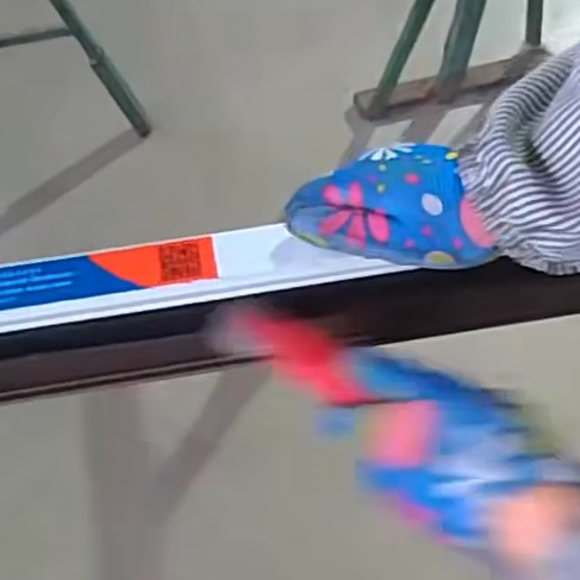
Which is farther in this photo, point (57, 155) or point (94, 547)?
point (57, 155)

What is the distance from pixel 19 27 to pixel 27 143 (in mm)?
324

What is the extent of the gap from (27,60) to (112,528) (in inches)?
37.78

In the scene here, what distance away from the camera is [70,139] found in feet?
5.79

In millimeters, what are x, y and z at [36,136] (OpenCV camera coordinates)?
(-596, -360, 1716)

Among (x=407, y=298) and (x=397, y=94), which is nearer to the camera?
(x=407, y=298)

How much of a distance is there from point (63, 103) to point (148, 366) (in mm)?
1398

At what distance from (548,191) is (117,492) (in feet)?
3.49

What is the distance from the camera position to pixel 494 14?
5.876 feet

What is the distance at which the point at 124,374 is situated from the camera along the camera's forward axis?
435 millimetres

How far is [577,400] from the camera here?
1382 mm

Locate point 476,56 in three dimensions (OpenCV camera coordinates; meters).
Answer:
(0.472, -0.591, 1.898)

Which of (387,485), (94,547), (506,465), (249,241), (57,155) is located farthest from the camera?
(57,155)

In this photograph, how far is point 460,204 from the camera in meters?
0.37

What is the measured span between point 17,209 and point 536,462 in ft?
4.62

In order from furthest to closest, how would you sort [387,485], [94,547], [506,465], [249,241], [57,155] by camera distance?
[57,155]
[94,547]
[249,241]
[387,485]
[506,465]

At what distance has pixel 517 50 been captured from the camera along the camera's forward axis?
1916 millimetres

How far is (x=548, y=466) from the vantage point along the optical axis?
311 mm

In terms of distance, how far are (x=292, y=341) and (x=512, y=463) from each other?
0.13m

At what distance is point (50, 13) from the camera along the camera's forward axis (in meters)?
1.48

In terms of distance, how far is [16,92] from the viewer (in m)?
1.60

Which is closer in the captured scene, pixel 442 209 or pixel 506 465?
pixel 506 465

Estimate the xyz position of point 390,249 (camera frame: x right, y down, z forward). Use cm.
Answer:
(5.0, -2.1, 38.2)
